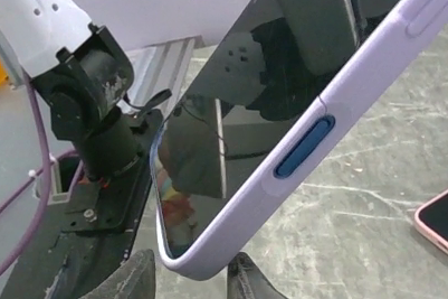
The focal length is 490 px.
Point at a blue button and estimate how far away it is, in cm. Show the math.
Position in the image: (322, 127)
Edge pixels: (278, 177), (332, 116)
Size in pixels = √((332 − 278)² + (177 − 116)²) = 81 px
True size ≈ 1.8 cm
Distance = focal length × true size / size in pixels = 490 × 1.8 / 81 = 10.9 cm
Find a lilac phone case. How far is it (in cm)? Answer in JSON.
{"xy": [408, 39], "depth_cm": 10.1}
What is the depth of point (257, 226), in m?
0.122
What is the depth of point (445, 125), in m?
0.458
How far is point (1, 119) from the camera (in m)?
0.722
